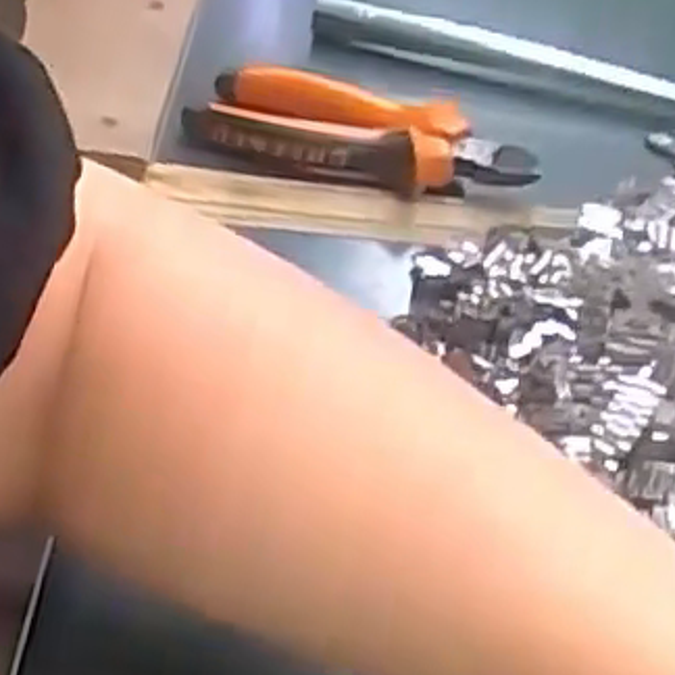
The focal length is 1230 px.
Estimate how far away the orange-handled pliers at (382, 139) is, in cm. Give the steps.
Opposite edges: (196, 105), (535, 183)
True size across the line of sight: about 14.8 cm
Size in the image = sqrt((535 - 196)^2 + (183 - 105)^2) = 348 px
Depth = focal length * true size / size in the image = 1230 * 14.8 / 348 = 52.3 cm
